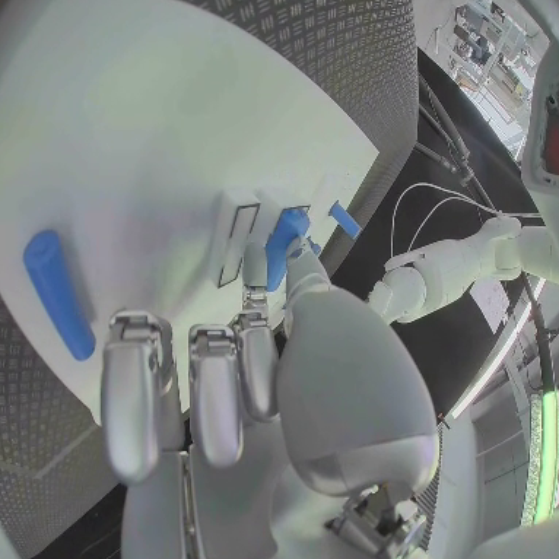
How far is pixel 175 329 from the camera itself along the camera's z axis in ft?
0.48

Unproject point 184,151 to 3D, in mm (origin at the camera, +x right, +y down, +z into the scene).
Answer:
(-43, -47, 77)

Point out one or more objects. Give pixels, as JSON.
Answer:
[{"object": "blue cylinder", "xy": [59, 294]}]

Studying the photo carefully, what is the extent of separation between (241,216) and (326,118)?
9.6 centimetres

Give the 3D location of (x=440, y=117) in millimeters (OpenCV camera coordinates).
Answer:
(471, -409, 399)

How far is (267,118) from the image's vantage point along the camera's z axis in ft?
0.33

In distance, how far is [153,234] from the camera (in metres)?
0.09

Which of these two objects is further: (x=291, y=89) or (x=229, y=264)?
(x=229, y=264)

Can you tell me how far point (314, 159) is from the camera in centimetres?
16.0

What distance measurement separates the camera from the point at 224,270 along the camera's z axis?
135 mm

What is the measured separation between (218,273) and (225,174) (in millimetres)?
56

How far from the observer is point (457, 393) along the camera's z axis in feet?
2.46

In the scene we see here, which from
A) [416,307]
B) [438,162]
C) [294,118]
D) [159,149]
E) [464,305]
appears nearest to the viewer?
[159,149]

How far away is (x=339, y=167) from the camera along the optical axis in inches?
7.95

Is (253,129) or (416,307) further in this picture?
(416,307)

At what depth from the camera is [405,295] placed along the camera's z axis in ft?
1.03

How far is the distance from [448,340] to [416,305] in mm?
829
